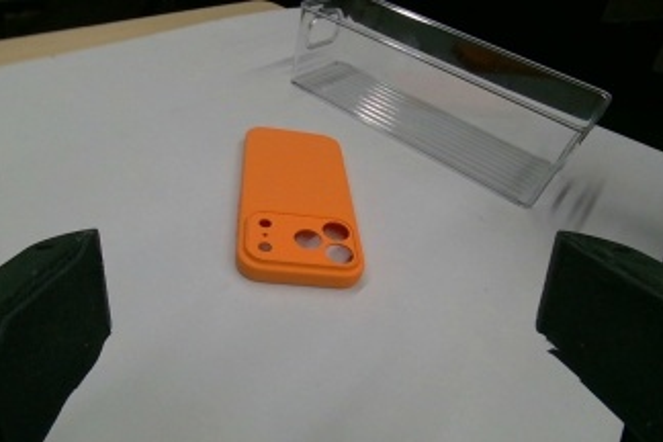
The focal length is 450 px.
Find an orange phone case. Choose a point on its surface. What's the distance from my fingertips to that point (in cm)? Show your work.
Where the fingertips would meet: pixel (334, 253), depth ≈ 11.2 cm
Orange phone case: pixel (299, 240), depth ≈ 26.9 cm
Forward = object depth - fingertip depth = 26.9 - 11.2 = 15.7 cm
Right of the fingertips ≈ -0.7 cm
Down from the fingertips ≈ -0.5 cm
Total distance = sqrt(forward^2 + right^2 + down^2) = sqrt(15.7^2 + (-0.7)^2 + (-0.5)^2) = 15.7 cm
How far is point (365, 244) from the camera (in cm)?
29.0
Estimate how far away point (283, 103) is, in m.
0.41
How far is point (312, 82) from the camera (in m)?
0.45
